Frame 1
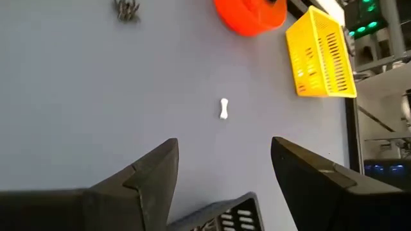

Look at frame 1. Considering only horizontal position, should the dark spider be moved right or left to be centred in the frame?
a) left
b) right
b
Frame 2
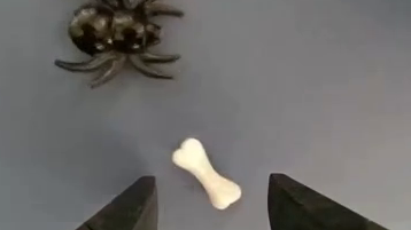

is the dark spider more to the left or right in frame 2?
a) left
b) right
a
